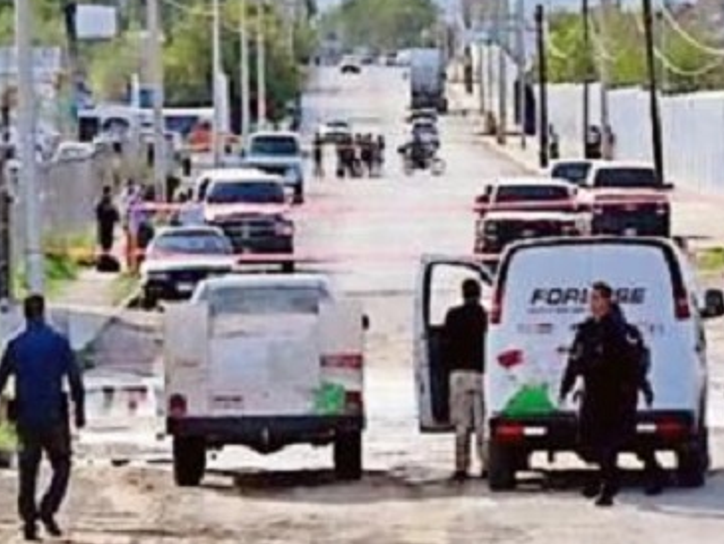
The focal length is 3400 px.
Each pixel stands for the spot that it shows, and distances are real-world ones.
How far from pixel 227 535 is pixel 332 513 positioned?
6.35ft

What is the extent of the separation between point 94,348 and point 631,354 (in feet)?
77.8

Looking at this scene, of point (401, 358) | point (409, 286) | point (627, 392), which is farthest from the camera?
point (409, 286)

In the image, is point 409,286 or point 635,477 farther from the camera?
point 409,286

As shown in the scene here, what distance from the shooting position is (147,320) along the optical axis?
179 ft

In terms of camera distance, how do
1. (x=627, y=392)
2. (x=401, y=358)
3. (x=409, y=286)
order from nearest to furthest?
(x=627, y=392) → (x=401, y=358) → (x=409, y=286)

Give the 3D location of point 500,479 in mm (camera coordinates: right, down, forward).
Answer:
(1130, 1687, 27622)

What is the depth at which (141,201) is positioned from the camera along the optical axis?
7373 cm

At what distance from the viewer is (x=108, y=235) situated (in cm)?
6979

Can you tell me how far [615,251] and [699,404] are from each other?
1399 millimetres

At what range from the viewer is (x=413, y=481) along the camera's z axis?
29.0m

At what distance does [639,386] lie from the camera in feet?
84.2

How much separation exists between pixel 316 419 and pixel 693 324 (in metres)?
3.42

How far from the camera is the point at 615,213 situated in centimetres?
6230

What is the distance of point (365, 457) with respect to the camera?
32.0m

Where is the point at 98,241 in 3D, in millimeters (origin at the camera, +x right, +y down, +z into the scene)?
(-5637, -657, 72606)

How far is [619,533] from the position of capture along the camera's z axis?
76.3 feet

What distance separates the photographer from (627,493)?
88.3ft

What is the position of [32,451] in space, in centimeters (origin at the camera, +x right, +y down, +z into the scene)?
(-226, 123, 2332)

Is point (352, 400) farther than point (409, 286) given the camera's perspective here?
No

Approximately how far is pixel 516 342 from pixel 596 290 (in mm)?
2062

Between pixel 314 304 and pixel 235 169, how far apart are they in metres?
46.6
